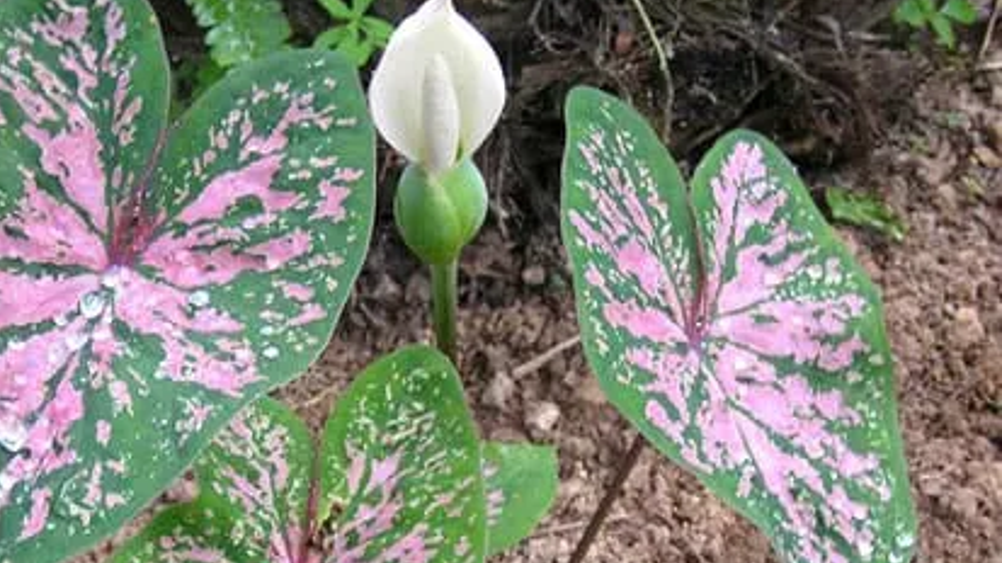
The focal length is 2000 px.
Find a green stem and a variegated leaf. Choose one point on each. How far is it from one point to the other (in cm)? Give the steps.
Green stem: at (445, 306), depth: about 60.9 cm
Variegated leaf: at (64, 289), depth: about 54.6 cm
Gap across the image: about 10.8 cm
Depth gap = 60.9 - 54.6 = 6.3 cm
Distance = sqrt(gap across the image^2 + depth gap^2) = sqrt(10.8^2 + 6.3^2) = 12.5 cm
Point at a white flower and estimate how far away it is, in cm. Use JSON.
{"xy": [437, 86], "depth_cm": 54.0}
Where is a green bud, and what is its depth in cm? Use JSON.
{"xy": [440, 212], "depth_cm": 56.9}
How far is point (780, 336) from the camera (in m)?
0.59
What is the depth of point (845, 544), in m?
0.56
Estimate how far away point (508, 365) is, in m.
0.83
